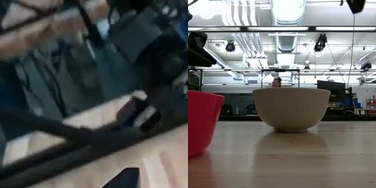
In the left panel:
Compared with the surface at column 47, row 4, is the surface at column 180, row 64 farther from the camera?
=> nope
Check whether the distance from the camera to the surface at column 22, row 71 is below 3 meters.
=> yep
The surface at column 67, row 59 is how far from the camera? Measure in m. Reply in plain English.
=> About 2.06 meters.
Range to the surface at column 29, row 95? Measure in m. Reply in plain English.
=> It's about 1.89 meters away.
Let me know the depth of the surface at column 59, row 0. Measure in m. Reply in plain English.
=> 1.72 meters from the camera.
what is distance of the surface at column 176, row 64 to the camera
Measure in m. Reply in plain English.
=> About 0.42 meters.
